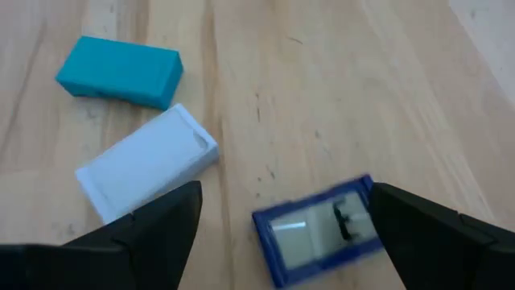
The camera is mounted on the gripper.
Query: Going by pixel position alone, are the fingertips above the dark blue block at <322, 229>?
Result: Yes.
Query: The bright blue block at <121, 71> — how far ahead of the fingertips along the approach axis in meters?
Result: I'd say 0.05 meters.
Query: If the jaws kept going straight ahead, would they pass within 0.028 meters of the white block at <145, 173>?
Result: no
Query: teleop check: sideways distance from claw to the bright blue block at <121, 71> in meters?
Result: 0.09 meters left, more or less.
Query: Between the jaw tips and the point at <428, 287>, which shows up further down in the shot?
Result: In the shot, the point at <428, 287> appears further down.
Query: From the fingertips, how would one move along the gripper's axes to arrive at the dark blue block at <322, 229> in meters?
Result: 0.02 meters right, 0.02 meters down and 0.00 meters forward to get there.
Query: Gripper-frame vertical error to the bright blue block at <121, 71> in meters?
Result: Go 0.04 meters up.
